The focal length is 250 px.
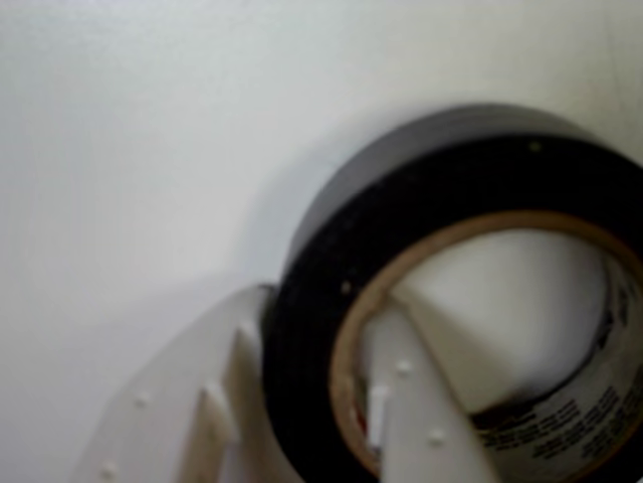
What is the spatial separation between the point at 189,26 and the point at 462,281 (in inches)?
5.55

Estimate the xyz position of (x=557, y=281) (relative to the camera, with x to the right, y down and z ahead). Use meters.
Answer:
(0.106, 0.017, 0.107)

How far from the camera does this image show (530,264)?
105mm

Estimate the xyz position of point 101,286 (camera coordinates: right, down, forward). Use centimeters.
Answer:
(-9.1, 1.9, 10.6)

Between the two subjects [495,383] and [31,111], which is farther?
[495,383]

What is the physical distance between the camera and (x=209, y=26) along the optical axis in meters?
0.083

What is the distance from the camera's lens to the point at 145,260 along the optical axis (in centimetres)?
10.5

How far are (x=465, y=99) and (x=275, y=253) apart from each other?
95mm

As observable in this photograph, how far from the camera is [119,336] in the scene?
11.1cm

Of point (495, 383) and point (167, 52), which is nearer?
point (167, 52)

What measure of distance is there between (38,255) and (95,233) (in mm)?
27

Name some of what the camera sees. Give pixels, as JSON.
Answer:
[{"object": "tape", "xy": [323, 301]}, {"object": "white counter", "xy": [121, 151]}]

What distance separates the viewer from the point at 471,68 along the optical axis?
0.290ft

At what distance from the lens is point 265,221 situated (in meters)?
0.103

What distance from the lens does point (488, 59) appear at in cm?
8.8

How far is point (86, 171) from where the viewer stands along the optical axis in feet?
0.315

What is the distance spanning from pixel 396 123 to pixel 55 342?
17.5 centimetres
